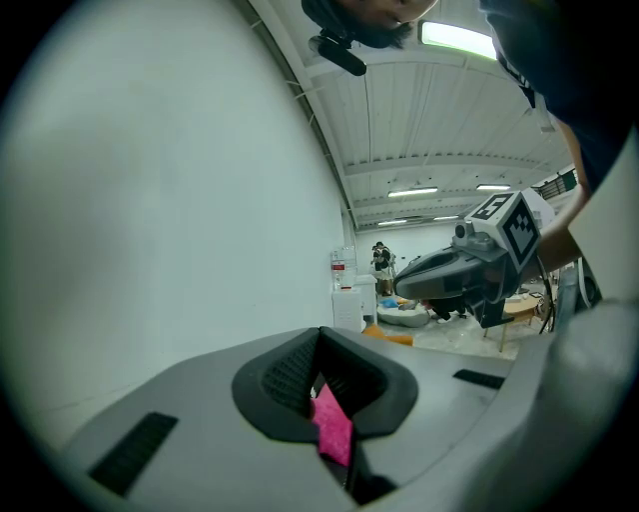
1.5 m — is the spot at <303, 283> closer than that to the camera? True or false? True.
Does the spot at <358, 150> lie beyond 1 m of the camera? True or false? True.
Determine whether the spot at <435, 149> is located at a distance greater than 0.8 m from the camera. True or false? True.
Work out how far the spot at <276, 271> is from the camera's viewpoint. 0.674 m.
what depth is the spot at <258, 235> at 0.575 m.
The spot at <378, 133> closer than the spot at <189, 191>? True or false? False.
